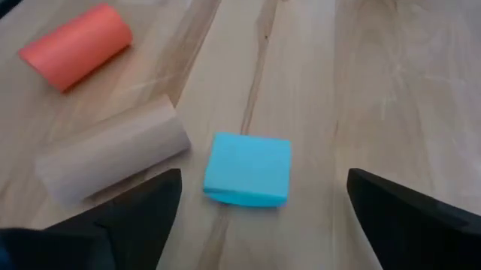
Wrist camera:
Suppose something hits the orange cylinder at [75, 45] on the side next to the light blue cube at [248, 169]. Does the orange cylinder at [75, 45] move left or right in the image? Left
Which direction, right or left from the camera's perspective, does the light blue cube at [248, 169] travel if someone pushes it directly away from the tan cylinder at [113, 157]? Right
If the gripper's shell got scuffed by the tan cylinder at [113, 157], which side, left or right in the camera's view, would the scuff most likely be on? Left
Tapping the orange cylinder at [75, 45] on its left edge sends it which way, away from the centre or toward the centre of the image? Toward the centre
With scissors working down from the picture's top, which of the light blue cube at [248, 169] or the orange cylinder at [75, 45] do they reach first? The orange cylinder
